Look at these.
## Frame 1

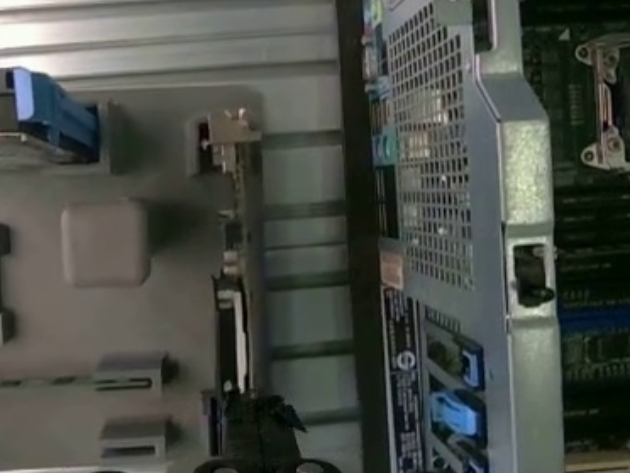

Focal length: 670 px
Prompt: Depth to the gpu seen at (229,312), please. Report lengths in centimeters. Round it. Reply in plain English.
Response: Along the camera's viewing axis, the gpu seen at (229,312) is 29 centimeters out.

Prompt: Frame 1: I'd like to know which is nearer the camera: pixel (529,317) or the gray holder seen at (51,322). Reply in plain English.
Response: Depth-wise, of pixel (529,317) and the gray holder seen at (51,322), the nearer is pixel (529,317).

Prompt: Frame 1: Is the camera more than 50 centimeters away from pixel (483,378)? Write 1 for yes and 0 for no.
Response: 0

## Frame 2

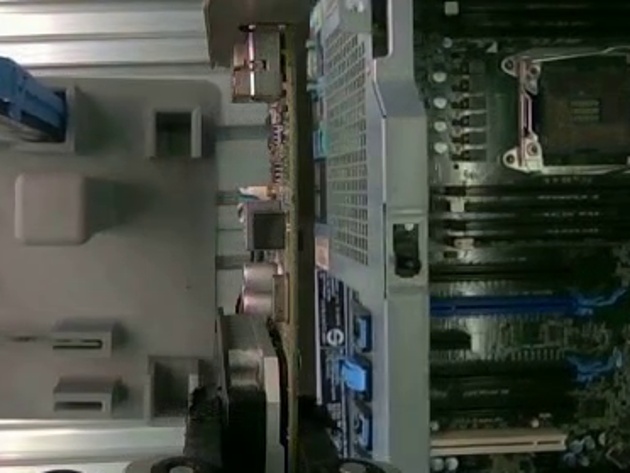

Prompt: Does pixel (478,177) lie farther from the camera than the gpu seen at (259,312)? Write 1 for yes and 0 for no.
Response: 1

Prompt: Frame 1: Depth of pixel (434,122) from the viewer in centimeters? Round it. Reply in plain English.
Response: Judging by eye, pixel (434,122) is 27 centimeters from the camera.

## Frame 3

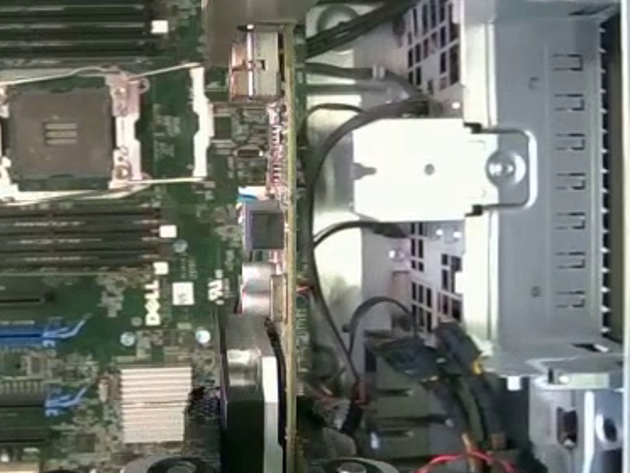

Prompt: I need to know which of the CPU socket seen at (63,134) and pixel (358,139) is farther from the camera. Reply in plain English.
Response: Comparing the CPU socket seen at (63,134) with pixel (358,139), the object at greater depth is the CPU socket seen at (63,134).

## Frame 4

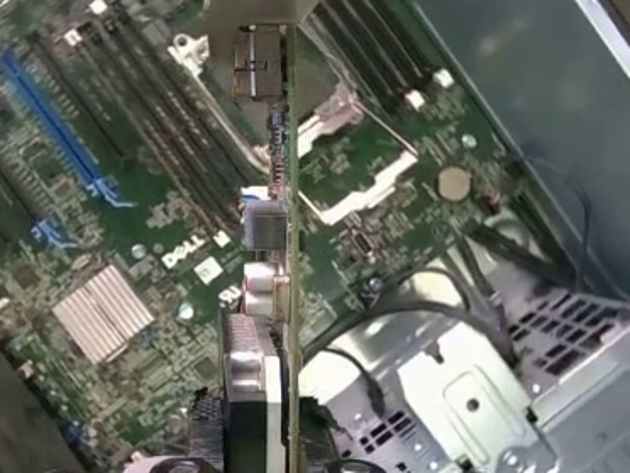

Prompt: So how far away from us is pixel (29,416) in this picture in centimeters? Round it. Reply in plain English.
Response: The camera's distance to pixel (29,416) comes out to 33 centimeters.

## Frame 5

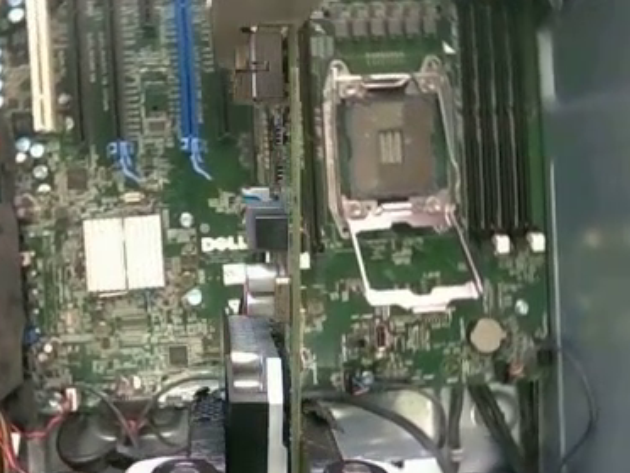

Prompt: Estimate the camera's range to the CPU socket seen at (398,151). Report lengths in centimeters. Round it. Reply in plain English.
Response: The distance from the camera to the CPU socket seen at (398,151) is 40 centimeters.

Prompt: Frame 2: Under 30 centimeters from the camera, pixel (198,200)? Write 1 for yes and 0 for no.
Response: 0

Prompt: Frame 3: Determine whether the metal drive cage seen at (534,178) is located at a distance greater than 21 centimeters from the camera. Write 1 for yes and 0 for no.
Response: 1

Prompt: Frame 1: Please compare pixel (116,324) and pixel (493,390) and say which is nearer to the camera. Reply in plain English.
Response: In the comparison between pixel (116,324) and pixel (493,390), the closer to the camera is pixel (493,390).

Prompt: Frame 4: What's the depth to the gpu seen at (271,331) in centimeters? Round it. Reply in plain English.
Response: The gpu seen at (271,331) sits 15 centimeters from the camera.

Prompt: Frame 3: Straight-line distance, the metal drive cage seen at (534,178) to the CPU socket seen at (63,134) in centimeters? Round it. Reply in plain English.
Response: The direct distance between the metal drive cage seen at (534,178) and the CPU socket seen at (63,134) works out to 25 centimeters.

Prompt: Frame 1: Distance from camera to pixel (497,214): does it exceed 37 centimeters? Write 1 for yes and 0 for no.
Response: 0

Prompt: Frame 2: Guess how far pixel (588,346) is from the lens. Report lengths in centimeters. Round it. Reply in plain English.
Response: The z-distance from the camera to pixel (588,346) is 43 centimeters.

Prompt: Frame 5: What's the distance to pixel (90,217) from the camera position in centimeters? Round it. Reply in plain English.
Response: Pixel (90,217) sits 37 centimeters from the camera.

